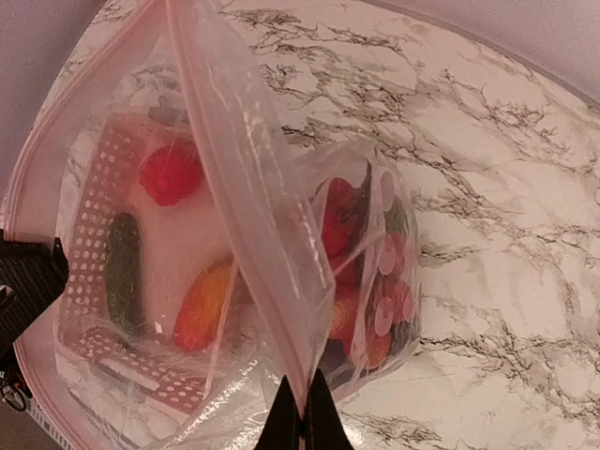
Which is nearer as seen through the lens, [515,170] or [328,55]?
[515,170]

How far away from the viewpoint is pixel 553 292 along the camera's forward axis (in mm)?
291

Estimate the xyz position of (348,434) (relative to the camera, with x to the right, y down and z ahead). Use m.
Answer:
(0.064, 0.241, 0.310)

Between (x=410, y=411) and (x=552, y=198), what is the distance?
303mm

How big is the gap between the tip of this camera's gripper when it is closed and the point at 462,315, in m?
0.29

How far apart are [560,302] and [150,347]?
19.48 inches

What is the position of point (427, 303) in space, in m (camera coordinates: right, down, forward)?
(0.145, 0.086, 0.318)

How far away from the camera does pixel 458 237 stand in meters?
0.32

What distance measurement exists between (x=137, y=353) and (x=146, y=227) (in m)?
0.15

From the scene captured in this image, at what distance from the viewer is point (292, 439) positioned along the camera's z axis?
0.210ft

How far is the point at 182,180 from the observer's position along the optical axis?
0.33 metres

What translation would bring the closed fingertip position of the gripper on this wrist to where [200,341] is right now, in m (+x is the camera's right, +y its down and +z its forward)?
(-0.099, 0.075, 0.225)

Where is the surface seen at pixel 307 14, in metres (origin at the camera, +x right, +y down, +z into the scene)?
(0.022, -0.289, 0.388)

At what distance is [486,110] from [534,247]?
0.576 ft

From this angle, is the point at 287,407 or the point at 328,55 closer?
the point at 287,407

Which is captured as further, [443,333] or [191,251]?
[191,251]

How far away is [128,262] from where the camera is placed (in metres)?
0.36

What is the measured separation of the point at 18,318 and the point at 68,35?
27.73 inches

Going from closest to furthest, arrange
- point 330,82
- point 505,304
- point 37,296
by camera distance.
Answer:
point 37,296
point 505,304
point 330,82

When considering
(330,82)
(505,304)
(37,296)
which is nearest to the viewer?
(37,296)

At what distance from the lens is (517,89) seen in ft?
1.08

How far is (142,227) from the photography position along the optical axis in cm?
37.0

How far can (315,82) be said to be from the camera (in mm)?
371

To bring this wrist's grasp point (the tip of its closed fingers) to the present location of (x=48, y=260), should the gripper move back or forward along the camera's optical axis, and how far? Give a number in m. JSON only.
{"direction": "back", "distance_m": 0.023}

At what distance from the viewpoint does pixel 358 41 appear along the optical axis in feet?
1.21

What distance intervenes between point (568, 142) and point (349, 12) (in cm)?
34.6

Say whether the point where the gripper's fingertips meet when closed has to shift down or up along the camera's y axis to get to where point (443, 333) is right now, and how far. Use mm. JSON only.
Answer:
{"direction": "down", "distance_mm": 68}
